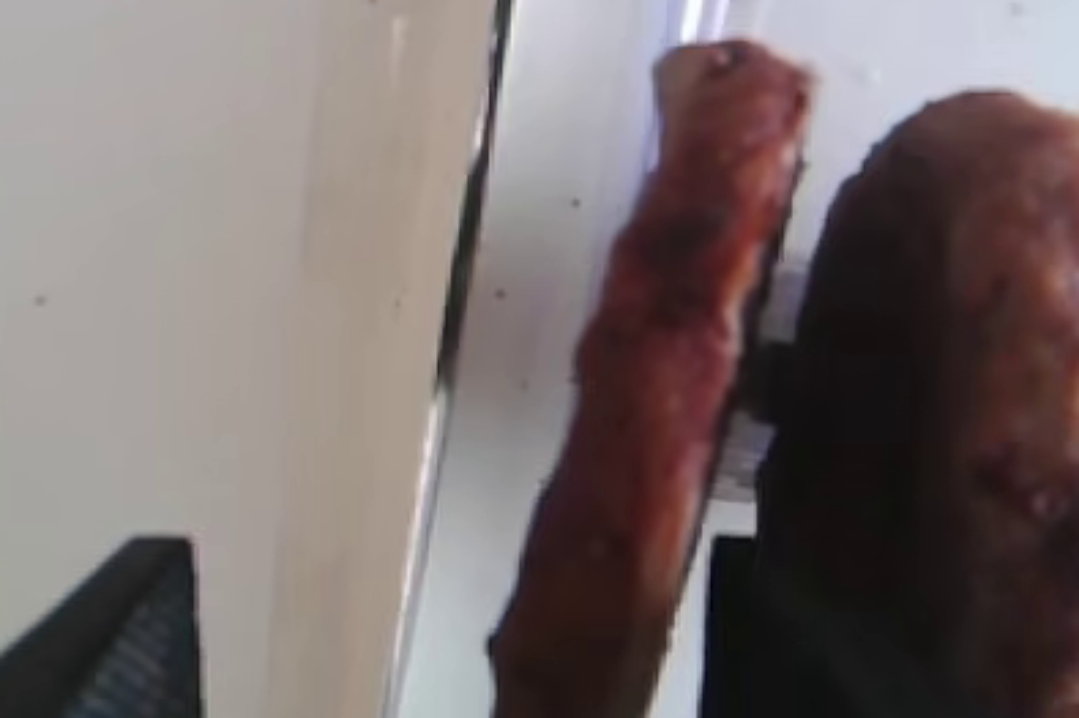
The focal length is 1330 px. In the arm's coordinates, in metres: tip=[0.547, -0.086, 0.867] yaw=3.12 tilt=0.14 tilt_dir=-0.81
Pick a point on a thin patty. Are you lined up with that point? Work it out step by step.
Thin patty: at (643, 438)
Spot straight below the gripper: (500, 377)
Gap right in the image ~ 0.016 m
Gap up in the image ~ 0.021 m (measured parallel to the ground, though from here the point appears below the landing spot)
Image right, in the arm's axes = (cos(yaw), sin(yaw)) = (cos(3.12), sin(3.12)) = (-1.000, 0.022)
Image up, in the arm's axes = (-sin(yaw), cos(yaw)) = (-0.022, -1.000)
Move = gap right * image right + gap up * image up = 0.016 * (-1.000, 0.022) + 0.021 * (-0.022, -1.000) = (-0.016, -0.021) m
New position = tip + move = (0.547, -0.086) + (-0.016, -0.021) = (0.531, -0.107) m
Length of the move = sqrt((-0.016)**2 + (-0.021)**2) = 0.026 m
Lined up (within 0.02 m)? 0.026 >= 0.02, so no
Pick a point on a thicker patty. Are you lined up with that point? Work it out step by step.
Thicker patty: at (992, 421)
Spot straight below the gripper: (500, 377)
Gap right in the image ~ 0.042 m
Gap up in the image ~ 0.024 m (measured parallel to the ground, though from here the point appears below the landing spot)
Image right, in the arm's axes = (cos(yaw), sin(yaw)) = (cos(3.12), sin(3.12)) = (-1.000, 0.022)
Image up, in the arm's axes = (-sin(yaw), cos(yaw)) = (-0.022, -1.000)
Move = gap right * image right + gap up * image up = 0.042 * (-1.000, 0.022) + 0.024 * (-0.022, -1.000) = (-0.043, -0.023) m
New position = tip + move = (0.547, -0.086) + (-0.043, -0.023) = (0.504, -0.109) m
Length of the move = sqrt((-0.043)**2 + (-0.023)**2) = 0.049 m
Lined up (within 0.02 m)? 0.049 >= 0.02, so no
